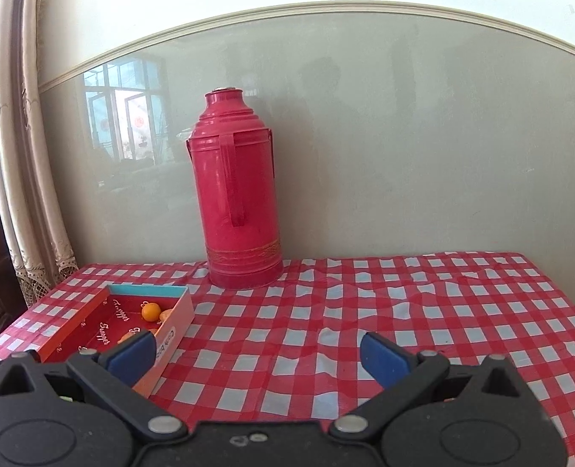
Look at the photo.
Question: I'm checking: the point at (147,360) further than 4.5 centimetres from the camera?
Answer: yes

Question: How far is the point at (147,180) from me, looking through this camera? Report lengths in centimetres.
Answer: 68.7 centimetres, roughly.

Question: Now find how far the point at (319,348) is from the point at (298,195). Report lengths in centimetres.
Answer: Around 35.2 centimetres.

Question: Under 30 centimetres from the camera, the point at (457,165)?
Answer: no

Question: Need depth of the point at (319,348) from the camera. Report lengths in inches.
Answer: Approximately 15.5 inches.

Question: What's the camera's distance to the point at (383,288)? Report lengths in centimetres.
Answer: About 53.1 centimetres from the camera.

